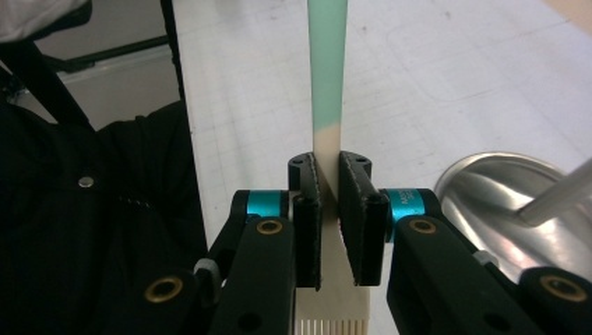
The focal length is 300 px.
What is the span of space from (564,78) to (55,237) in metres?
0.600

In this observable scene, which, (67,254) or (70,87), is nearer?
(67,254)

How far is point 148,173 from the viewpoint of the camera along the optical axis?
1.623 ft

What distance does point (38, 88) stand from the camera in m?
0.570

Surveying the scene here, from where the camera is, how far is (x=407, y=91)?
1.173 feet

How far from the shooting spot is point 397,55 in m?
0.390

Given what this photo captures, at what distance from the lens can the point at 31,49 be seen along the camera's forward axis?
515 millimetres

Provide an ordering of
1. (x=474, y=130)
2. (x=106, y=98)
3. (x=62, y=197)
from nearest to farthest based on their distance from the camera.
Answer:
(x=474, y=130), (x=62, y=197), (x=106, y=98)

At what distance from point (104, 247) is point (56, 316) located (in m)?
0.079

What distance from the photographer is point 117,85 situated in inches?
53.24

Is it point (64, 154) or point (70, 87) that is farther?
point (70, 87)

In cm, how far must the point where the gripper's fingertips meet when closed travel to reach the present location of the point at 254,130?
24.7

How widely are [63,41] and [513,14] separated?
191.6 cm

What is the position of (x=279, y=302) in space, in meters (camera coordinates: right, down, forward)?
(-0.003, 0.022, 0.049)

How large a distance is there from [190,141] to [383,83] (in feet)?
1.067

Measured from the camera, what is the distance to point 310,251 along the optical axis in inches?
3.01

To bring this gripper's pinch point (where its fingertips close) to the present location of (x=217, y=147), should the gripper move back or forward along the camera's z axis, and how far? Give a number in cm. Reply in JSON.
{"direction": "forward", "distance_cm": 22.9}

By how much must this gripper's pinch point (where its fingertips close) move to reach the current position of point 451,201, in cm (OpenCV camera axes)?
(13.5, 2.6, 16.7)

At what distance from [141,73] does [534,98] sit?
1.466 metres

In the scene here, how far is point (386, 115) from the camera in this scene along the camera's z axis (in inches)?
13.46

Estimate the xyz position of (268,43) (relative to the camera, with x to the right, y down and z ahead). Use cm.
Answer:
(-3.8, -17.2, 42.5)

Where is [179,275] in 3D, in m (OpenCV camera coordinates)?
(-0.022, 0.021, 0.057)

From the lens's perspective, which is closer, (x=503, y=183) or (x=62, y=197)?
(x=503, y=183)

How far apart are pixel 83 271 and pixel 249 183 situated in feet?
0.721

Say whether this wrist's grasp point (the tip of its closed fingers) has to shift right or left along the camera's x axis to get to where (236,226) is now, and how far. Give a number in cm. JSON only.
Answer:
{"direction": "left", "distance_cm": 2.4}

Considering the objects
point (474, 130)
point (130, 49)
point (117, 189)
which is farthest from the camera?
point (130, 49)

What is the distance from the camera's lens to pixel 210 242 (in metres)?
0.284
